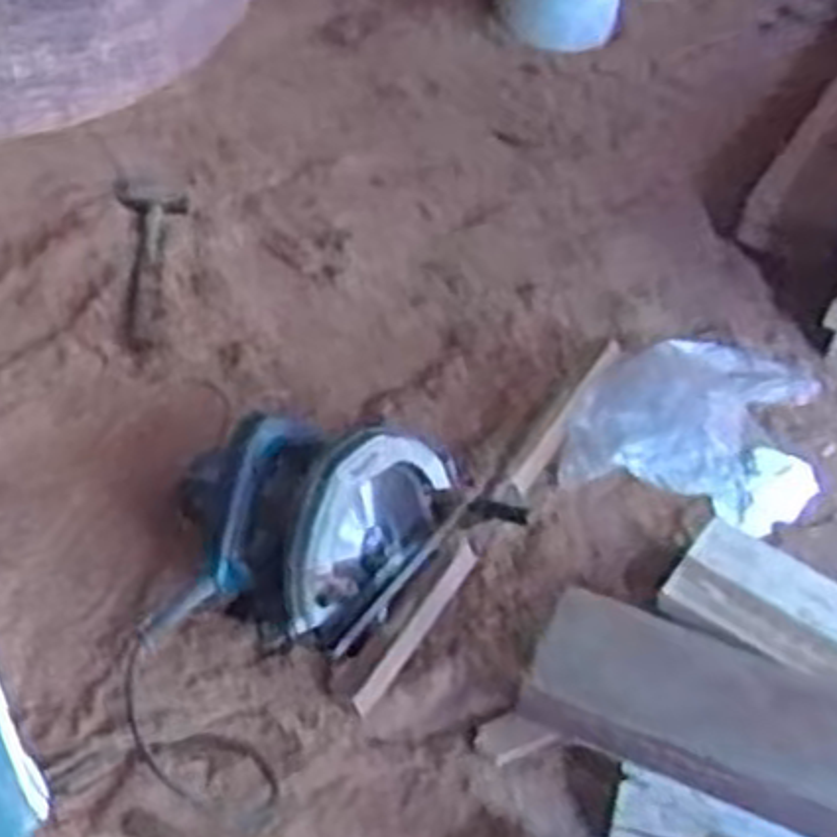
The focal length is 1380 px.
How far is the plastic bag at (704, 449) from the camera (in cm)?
128.2
